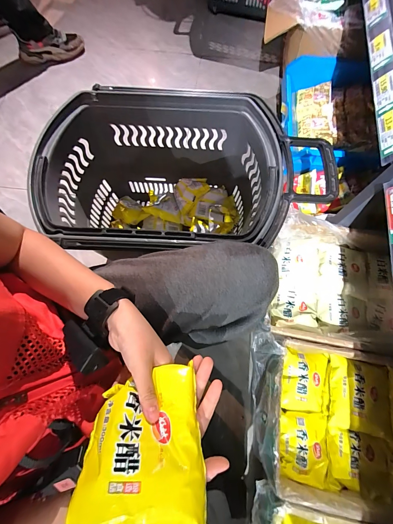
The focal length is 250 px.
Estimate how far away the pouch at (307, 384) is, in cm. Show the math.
Edges: (304, 352), (304, 412)
Physical size ≈ 13.1 cm
Size in the image = 412 - 352 = 60 px
Depth = focal length · physical size / size in the image = 250 · 13.1 / 60 = 54.6 cm
